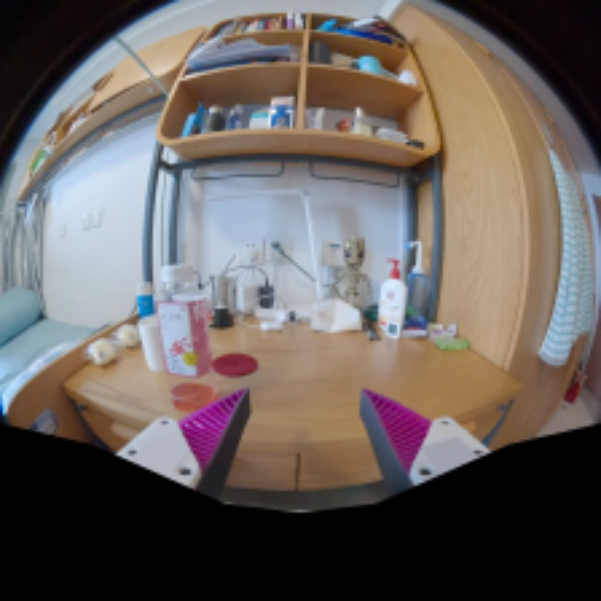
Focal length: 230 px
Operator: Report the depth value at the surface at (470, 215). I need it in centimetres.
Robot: Around 43.7 centimetres.
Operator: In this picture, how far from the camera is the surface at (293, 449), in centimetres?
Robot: Around 23.1 centimetres.
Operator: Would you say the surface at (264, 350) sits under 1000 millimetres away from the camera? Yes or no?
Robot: Yes.
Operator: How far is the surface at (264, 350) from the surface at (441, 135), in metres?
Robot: Around 0.776 metres.
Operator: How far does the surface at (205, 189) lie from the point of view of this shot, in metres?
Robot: Around 0.714 metres.
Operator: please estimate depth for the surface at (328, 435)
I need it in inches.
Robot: Around 9.4 inches.
